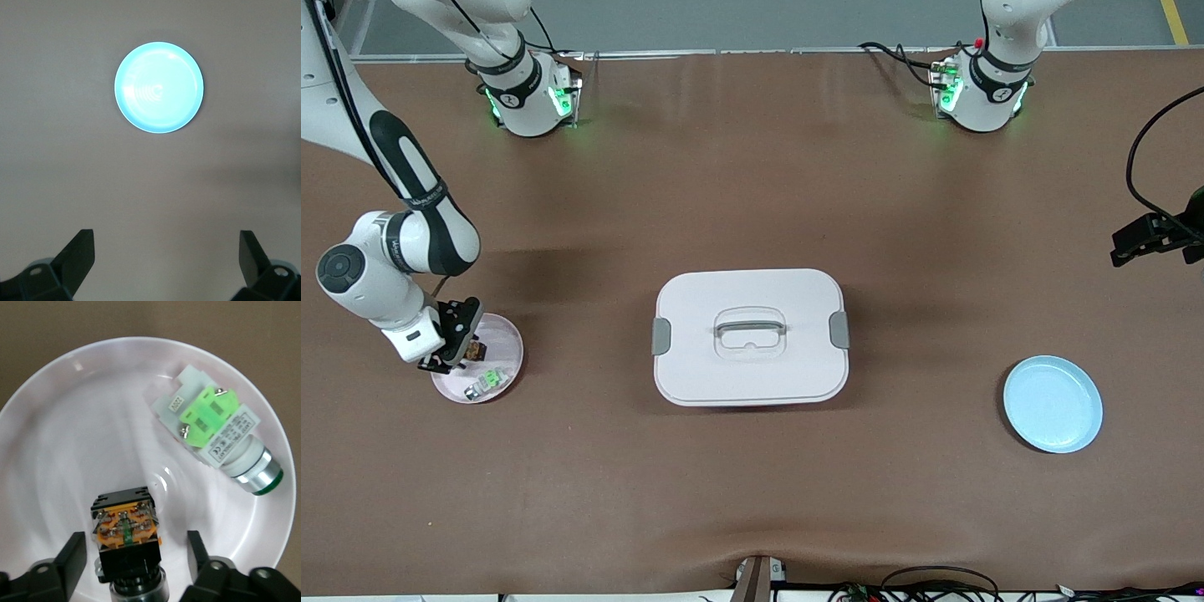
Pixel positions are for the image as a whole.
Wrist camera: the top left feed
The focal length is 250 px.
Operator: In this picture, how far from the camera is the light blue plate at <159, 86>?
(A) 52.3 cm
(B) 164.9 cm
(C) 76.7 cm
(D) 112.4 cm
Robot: A
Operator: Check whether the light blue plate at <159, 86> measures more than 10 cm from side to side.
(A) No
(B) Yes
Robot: B
